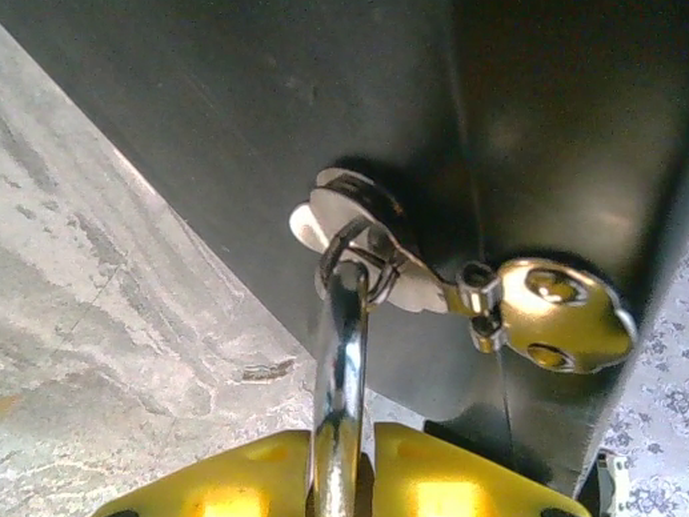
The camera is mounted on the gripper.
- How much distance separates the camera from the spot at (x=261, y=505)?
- It's roughly 66 mm from the lens.
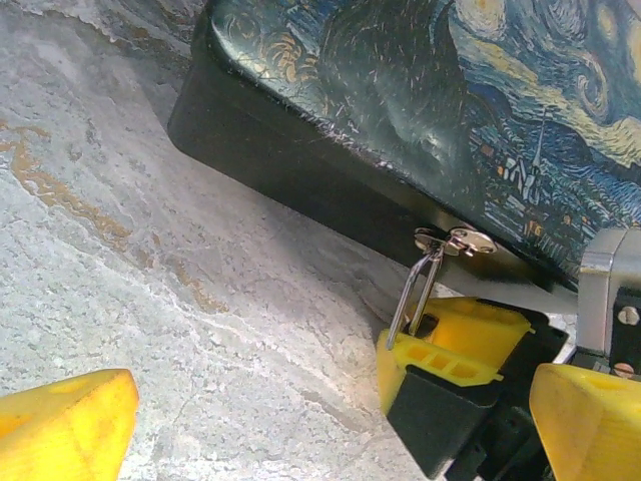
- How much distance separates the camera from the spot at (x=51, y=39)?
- It's roughly 159 mm from the lens.
